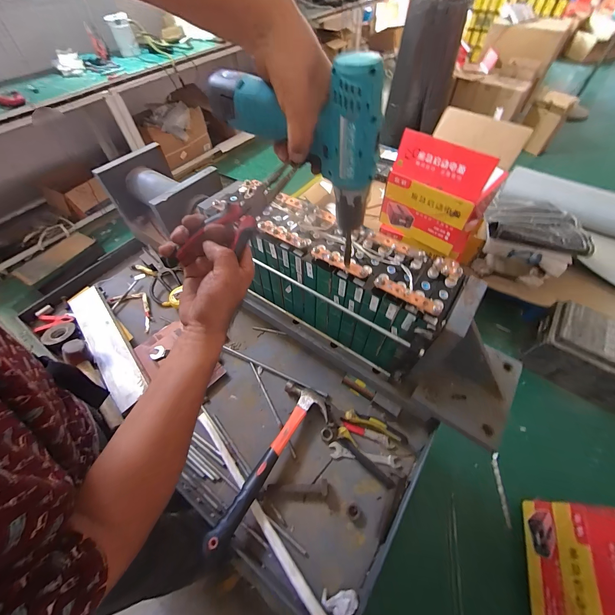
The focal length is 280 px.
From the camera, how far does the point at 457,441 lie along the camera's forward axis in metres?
1.237

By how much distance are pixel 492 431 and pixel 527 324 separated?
4.212 feet

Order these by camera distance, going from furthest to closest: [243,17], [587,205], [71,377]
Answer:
1. [587,205]
2. [71,377]
3. [243,17]

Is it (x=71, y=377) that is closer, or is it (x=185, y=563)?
(x=71, y=377)

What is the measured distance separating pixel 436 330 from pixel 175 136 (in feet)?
8.660

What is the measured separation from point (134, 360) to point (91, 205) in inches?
77.41

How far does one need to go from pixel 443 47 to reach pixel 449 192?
6.178 feet

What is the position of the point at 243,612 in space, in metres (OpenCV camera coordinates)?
(-0.204, 0.968, 0.875)

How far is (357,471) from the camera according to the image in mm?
552

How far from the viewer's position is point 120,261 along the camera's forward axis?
2.962 feet

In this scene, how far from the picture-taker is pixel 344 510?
528 mm

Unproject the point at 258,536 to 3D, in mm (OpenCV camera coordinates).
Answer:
(-89, 412, 495)

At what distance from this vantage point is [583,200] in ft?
5.407

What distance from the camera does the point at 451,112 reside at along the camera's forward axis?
3.845 ft

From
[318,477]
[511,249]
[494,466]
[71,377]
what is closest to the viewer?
[71,377]

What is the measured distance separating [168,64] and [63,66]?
62.0 cm

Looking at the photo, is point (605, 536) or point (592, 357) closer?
point (605, 536)

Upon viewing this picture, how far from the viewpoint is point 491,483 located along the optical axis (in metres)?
1.079

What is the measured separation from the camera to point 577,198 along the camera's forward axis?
1665 mm

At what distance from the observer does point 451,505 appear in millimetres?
1151

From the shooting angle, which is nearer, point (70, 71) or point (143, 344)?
point (143, 344)

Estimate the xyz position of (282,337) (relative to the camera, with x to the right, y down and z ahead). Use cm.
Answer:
(-6.8, 8.2, 73.8)

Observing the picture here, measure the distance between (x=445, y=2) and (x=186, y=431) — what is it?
9.555ft
